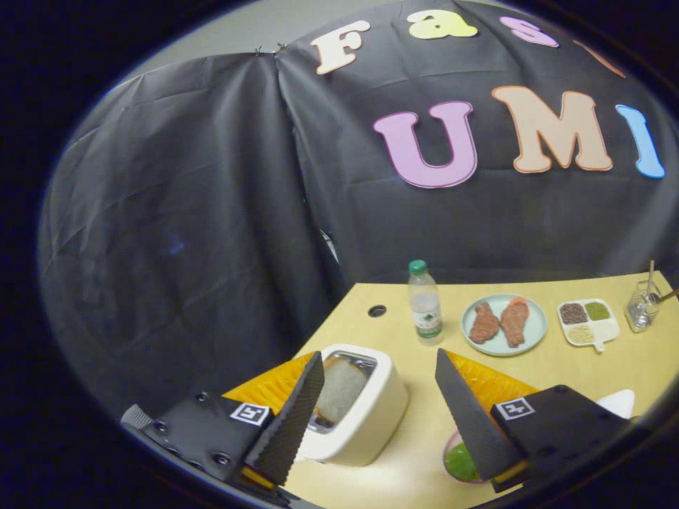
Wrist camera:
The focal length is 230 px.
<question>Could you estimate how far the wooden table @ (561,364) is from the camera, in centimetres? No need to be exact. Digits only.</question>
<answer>24</answer>
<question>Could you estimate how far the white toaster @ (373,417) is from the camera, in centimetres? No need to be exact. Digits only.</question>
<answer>22</answer>
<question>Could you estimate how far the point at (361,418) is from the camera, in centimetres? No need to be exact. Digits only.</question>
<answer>20</answer>
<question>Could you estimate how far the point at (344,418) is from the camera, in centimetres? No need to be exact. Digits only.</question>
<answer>20</answer>
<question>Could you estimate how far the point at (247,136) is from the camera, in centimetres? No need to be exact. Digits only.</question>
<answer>69</answer>
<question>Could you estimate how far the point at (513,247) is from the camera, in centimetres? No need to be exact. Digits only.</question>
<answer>59</answer>
